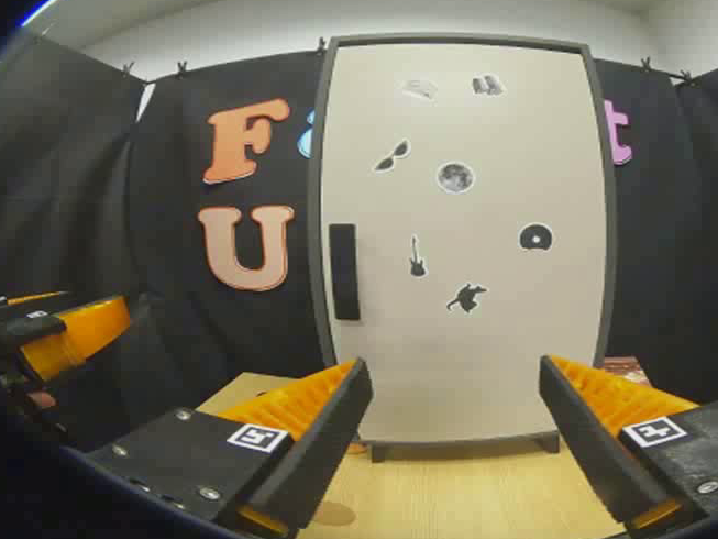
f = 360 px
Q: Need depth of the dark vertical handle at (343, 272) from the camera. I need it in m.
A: I'd say 0.420 meters.
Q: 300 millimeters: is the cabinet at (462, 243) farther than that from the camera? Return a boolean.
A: True
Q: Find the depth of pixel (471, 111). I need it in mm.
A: The depth is 385 millimeters.
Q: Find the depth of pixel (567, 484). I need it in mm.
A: It's 474 millimeters away.
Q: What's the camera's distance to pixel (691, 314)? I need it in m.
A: Roughly 0.796 meters from the viewpoint.
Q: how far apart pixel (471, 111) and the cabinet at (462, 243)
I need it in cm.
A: About 19.4 centimeters, straight-line.
